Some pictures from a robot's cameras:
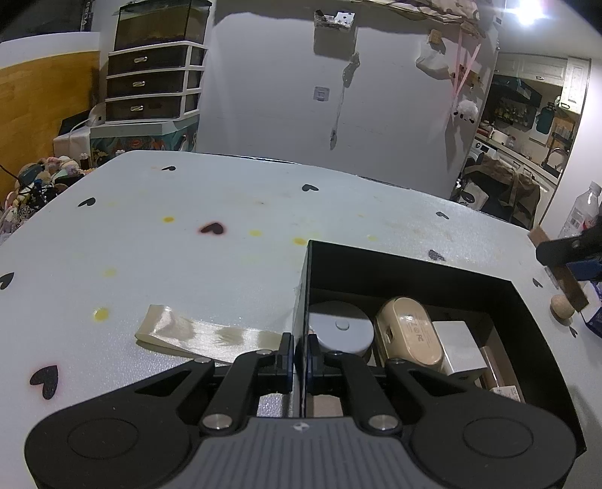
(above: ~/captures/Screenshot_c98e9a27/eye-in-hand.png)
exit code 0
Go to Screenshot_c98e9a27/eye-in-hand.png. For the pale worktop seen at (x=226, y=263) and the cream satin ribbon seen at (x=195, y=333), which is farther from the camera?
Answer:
the pale worktop
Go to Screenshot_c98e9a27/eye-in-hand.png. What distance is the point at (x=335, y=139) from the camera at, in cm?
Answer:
~100.9 centimetres
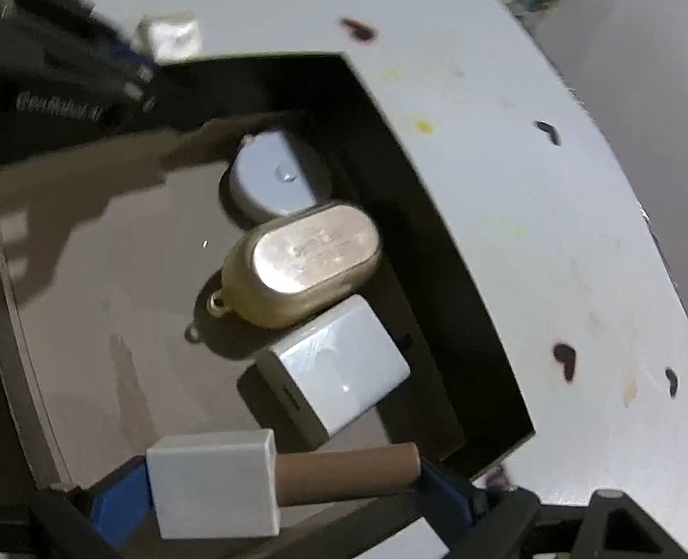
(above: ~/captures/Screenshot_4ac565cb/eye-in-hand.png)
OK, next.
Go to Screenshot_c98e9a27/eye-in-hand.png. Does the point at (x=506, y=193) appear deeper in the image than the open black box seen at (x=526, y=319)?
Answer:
yes
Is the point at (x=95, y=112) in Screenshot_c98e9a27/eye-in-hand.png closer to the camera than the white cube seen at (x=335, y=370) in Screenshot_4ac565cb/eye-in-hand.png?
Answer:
no
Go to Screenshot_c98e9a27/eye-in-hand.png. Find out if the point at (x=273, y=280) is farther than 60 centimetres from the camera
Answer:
no
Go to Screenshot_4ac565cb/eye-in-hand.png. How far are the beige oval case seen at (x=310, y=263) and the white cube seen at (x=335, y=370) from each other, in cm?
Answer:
~4.5 centimetres
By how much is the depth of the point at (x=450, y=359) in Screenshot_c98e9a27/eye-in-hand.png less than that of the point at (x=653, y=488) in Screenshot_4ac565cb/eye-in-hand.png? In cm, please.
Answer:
12.9 centimetres
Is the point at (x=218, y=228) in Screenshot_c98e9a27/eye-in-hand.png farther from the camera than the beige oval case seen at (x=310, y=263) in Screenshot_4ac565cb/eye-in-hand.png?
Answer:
yes
